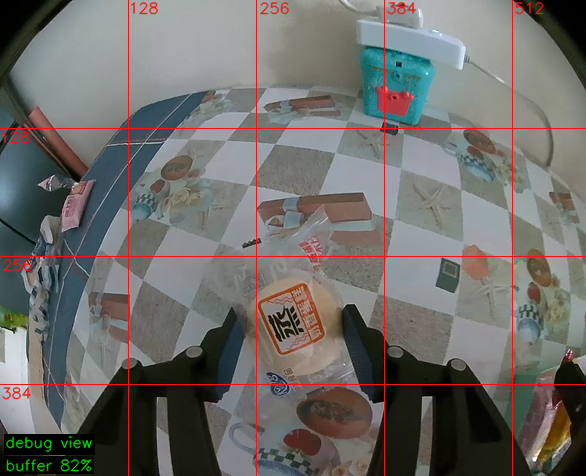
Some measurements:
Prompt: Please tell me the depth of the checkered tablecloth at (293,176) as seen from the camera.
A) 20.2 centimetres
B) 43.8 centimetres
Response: A

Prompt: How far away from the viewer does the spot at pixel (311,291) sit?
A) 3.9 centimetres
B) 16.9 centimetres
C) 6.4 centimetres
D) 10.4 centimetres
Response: D

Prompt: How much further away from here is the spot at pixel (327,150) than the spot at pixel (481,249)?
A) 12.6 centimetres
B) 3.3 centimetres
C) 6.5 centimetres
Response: C

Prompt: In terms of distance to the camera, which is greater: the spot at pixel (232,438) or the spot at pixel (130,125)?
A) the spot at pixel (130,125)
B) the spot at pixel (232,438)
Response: A

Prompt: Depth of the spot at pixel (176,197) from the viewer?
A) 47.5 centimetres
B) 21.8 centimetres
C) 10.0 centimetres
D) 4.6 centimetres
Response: B

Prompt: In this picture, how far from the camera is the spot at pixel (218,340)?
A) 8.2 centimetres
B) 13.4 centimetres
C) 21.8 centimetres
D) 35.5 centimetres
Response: A

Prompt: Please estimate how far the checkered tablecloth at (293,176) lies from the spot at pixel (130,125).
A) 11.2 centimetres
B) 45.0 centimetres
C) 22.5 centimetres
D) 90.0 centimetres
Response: B

